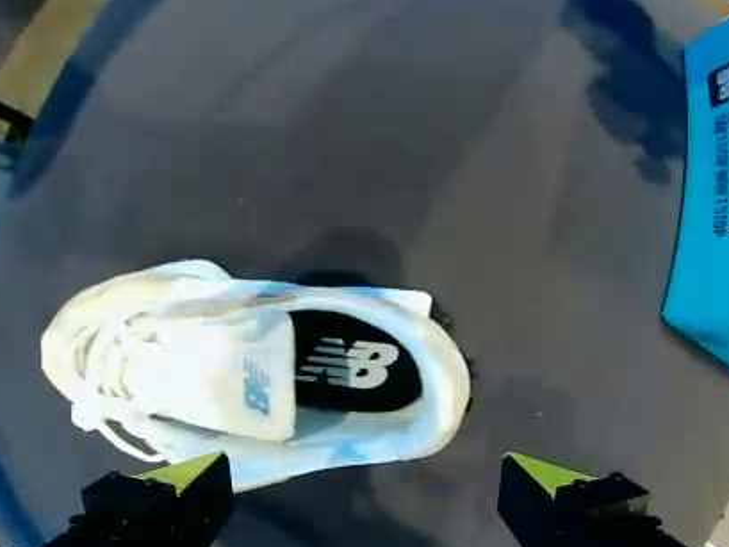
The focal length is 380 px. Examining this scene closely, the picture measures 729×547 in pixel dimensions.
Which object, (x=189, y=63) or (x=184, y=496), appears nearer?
(x=184, y=496)

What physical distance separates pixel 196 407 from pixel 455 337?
17.5 centimetres

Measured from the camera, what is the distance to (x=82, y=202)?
0.830 feet

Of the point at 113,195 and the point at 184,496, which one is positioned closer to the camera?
the point at 184,496

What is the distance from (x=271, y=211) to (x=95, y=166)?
0.174 metres

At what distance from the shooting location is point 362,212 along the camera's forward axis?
0.848 ft

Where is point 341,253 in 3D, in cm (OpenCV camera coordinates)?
(-1.6, -1.4, 25.7)

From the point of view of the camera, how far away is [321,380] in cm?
21.2

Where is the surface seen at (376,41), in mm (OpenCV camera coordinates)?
(10, -192, 267)

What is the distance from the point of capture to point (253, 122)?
0.854 feet

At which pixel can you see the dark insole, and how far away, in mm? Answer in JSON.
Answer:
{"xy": [352, 367], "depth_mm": 211}

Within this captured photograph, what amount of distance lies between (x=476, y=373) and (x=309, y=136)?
0.689ft

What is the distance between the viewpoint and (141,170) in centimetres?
25.6

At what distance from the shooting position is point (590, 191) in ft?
0.869

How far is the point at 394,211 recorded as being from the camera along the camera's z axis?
0.850ft

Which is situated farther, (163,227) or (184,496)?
(163,227)

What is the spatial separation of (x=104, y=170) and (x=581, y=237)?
39.4 cm

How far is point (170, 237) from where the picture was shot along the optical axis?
0.833 feet
